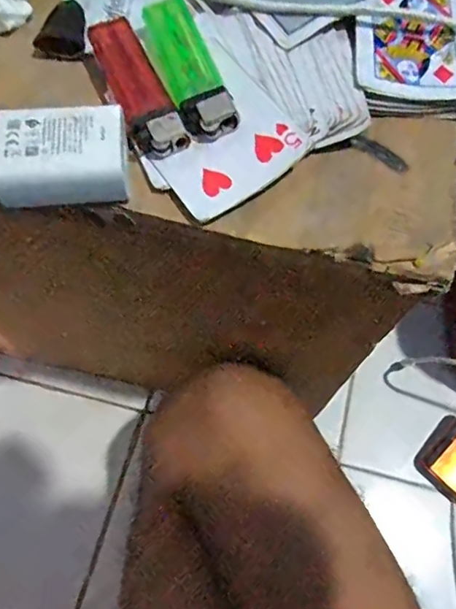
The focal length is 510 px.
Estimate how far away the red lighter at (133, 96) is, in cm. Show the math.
Opposite edges: (102, 22), (169, 155)
Physical size: about 7.0 cm
Size in pixels = sqrt((169 - 102)^2 + (155 - 22)^2) = 149 px
Distance = focal length * physical size / size in pixels = 510 * 7.0 / 149 = 24.0 cm
